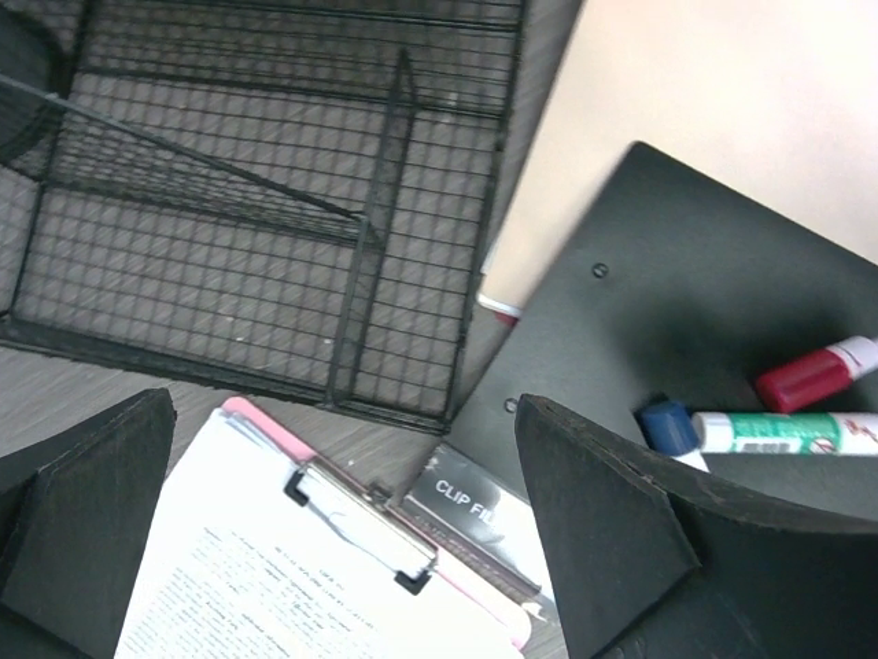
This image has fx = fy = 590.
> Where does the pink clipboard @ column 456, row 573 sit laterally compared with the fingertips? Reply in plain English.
Maybe 61 mm to the right.
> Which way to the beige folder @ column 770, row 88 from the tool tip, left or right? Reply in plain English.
right
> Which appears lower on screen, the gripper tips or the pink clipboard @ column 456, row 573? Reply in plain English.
In the frame, the pink clipboard @ column 456, row 573 appears lower than the gripper tips.
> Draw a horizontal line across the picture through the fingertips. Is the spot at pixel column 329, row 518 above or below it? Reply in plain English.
In the picture, the spot at pixel column 329, row 518 is below the fingertips.
